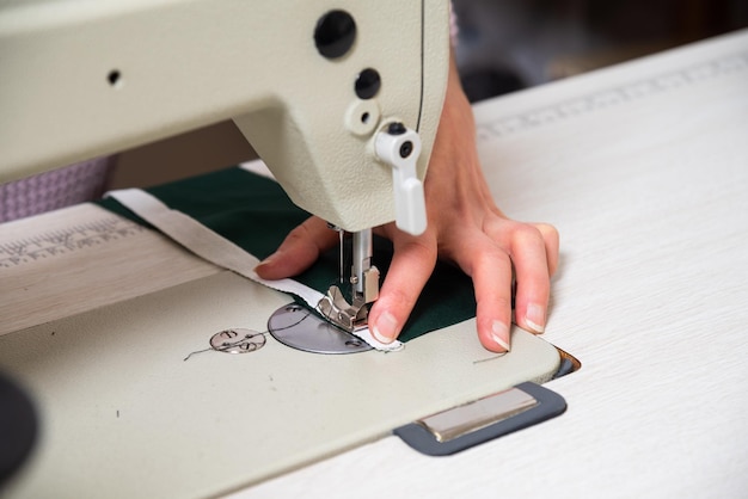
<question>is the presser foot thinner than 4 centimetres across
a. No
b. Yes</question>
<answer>b.</answer>
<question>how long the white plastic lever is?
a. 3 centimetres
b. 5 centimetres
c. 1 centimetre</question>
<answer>b.</answer>
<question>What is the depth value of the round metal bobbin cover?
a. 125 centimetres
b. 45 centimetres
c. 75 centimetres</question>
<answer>c.</answer>
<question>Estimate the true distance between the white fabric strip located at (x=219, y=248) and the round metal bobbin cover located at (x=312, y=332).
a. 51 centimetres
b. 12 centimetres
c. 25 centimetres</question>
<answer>b.</answer>
